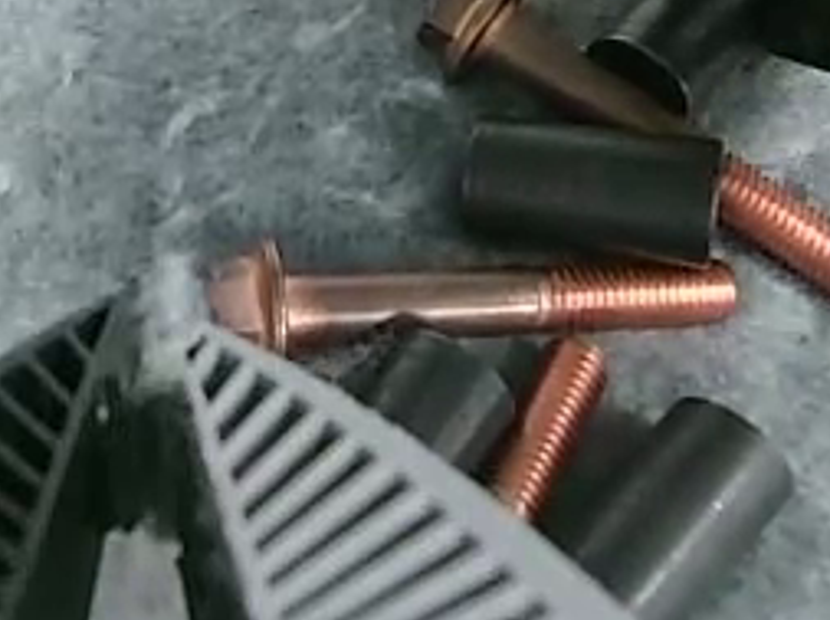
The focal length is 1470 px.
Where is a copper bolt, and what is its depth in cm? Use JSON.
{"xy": [290, 313], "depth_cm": 19.7}
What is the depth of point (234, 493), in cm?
10.3
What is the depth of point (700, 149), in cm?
20.3
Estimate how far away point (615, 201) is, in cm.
20.1
